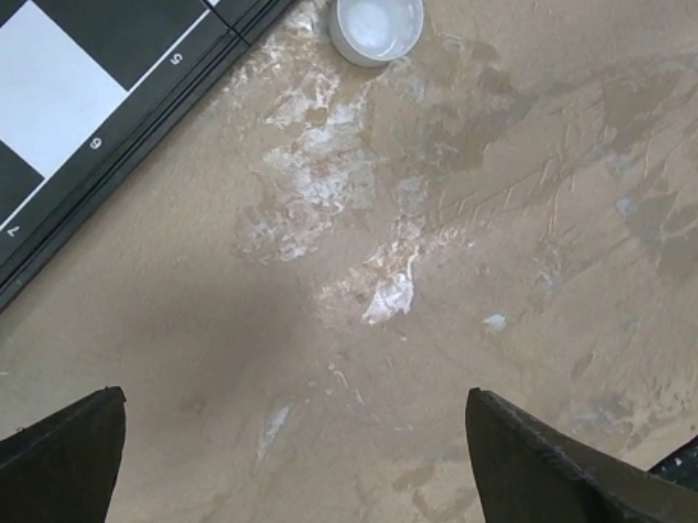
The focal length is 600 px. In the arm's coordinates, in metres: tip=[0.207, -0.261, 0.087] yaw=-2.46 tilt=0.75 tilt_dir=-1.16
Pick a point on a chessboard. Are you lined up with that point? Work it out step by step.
Chessboard: pixel (9, 70)
Going straight down, the gripper lands at: (253, 345)
Error right in the picture ≈ -0.072 m
Error up in the picture ≈ 0.087 m
Picture right, in the arm's axes = (cos(yaw), sin(yaw)) = (cos(-2.46), sin(-2.46)) = (-0.777, -0.630)
Picture up, in the arm's axes = (-sin(yaw), cos(yaw)) = (0.630, -0.777)
Move = error right × picture right + error up × picture up = -0.072 × (-0.777, -0.630) + 0.087 × (0.630, -0.777) = (0.111, -0.022) m
Goal = tip + move = (0.207, -0.261) + (0.111, -0.022) = (0.318, -0.283) m
Length of the move = √(0.111² + (-0.022)²) = 0.113 m
Lined up (within 0.02 m)? 0.113 ≥ 0.02, so no
